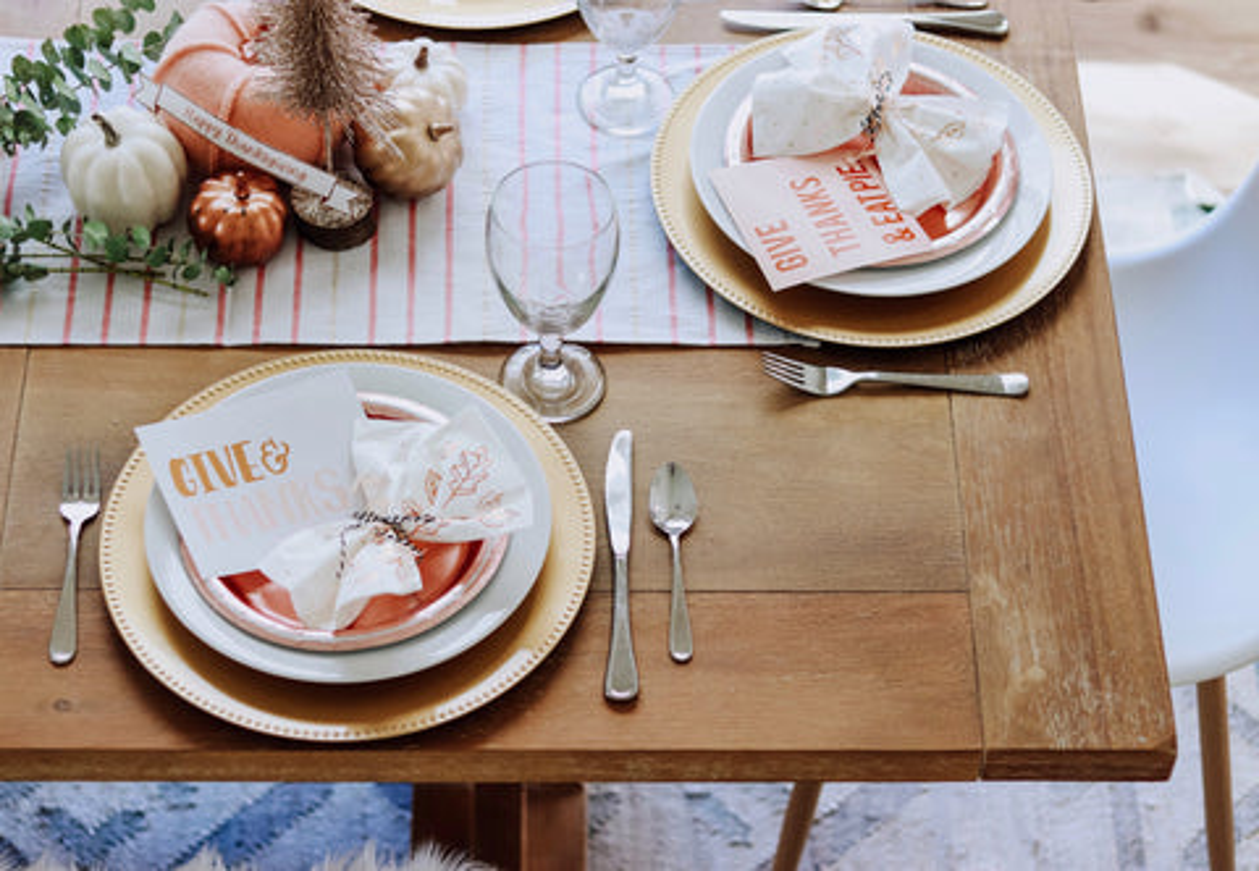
proximity winner the silver knife at [919, 19] vs the folded white napkin at [402, 515]	the folded white napkin
the white dinner plate at [397, 651] depth from viewpoint	1.48 m
direct distance the white dinner plate at [397, 651]–the terracotta plate at [384, 609]	0.04 m
the terracotta plate at [384, 609] depth (from camera)	1.51 m
depth of the gold charger plate at [352, 699]	1.48 m
